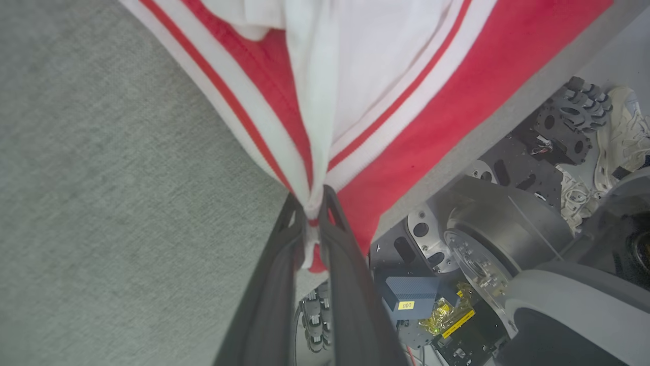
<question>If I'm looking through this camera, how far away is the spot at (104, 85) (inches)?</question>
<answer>About 3.7 in from the camera.</answer>
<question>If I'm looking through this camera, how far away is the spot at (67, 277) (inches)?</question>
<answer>About 4.4 in from the camera.</answer>
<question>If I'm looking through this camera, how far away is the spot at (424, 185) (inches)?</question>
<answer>About 6.5 in from the camera.</answer>
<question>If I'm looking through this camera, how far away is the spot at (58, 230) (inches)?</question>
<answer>About 4.1 in from the camera.</answer>
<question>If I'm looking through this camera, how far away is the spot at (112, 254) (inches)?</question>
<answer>About 4.5 in from the camera.</answer>
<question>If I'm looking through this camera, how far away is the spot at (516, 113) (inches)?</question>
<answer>About 6.5 in from the camera.</answer>
